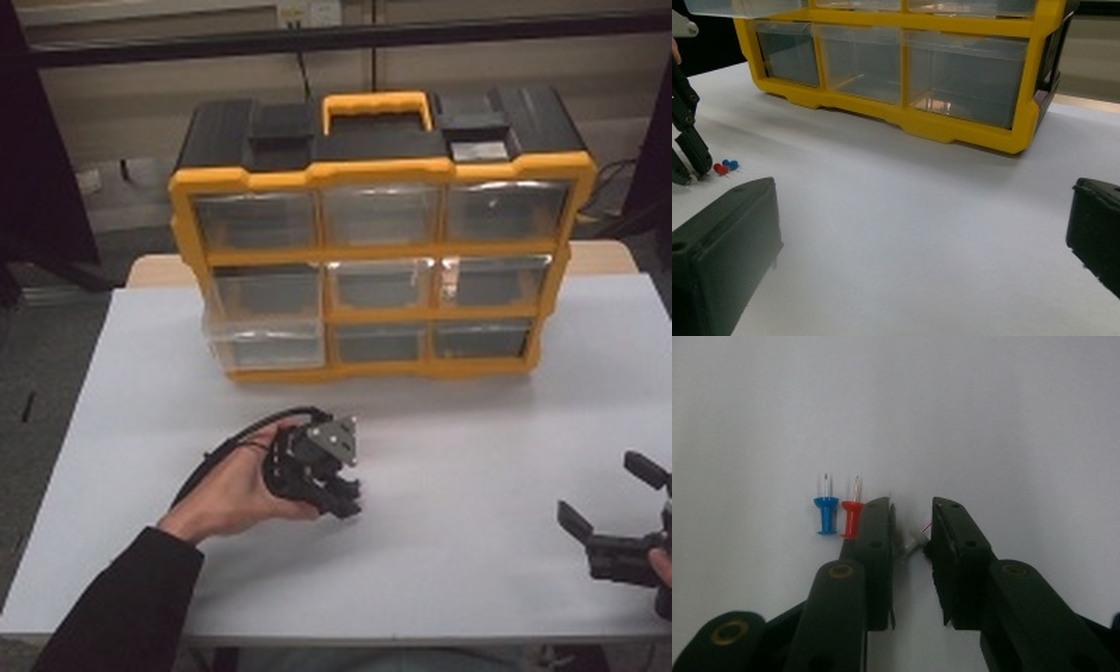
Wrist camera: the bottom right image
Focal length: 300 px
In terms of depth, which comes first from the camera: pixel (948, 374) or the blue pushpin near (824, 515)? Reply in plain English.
The blue pushpin near (824, 515) is nearer.
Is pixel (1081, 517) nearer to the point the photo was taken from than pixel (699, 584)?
no
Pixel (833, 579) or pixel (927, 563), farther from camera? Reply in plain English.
Pixel (927, 563) is deeper.
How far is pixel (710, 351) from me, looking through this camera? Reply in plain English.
12.2 centimetres from the camera.
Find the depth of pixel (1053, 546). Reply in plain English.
About 11.8 centimetres from the camera.
